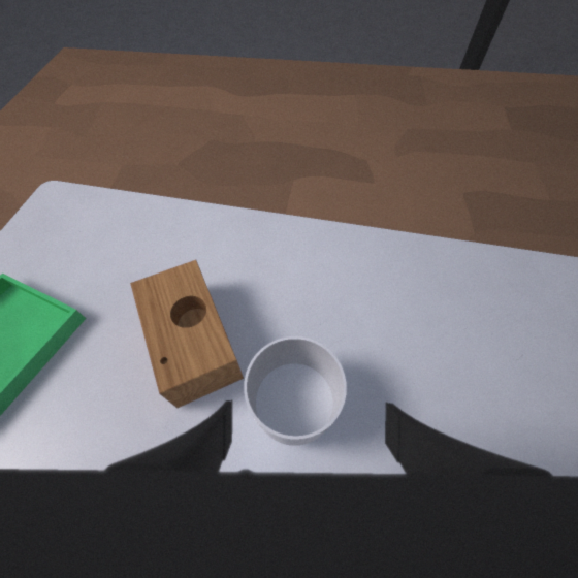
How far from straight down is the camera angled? 32 deg.
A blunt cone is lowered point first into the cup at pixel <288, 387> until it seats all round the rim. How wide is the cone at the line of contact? 6 centimetres.
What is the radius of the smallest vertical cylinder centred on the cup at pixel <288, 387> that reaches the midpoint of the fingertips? 3 centimetres.
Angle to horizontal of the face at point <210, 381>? 90 deg.
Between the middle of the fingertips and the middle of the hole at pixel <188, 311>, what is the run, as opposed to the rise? 12 centimetres.
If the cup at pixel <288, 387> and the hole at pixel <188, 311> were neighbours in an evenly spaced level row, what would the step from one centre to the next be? 9 centimetres.
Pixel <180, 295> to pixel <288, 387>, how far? 11 centimetres.
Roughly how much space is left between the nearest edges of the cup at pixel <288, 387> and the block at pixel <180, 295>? 1 centimetre.
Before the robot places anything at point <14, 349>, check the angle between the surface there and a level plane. 0 deg.
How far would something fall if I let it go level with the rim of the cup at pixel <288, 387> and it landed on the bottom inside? 4 centimetres.
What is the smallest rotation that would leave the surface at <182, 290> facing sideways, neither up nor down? 90 deg.
